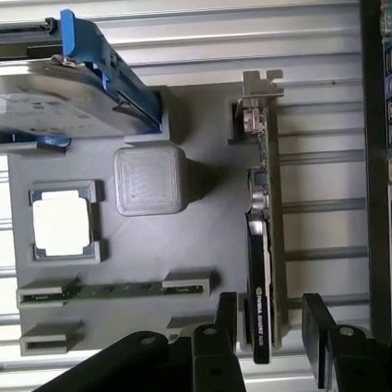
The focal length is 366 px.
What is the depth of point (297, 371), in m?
0.30
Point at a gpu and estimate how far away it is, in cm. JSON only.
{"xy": [263, 233], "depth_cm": 21.6}
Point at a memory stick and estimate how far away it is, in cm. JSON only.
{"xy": [115, 289], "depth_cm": 28.2}
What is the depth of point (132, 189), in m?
0.15
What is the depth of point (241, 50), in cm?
29.2
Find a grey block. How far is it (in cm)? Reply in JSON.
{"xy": [150, 179], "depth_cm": 15.0}
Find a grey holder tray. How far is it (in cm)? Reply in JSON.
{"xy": [197, 244], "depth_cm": 29.1}
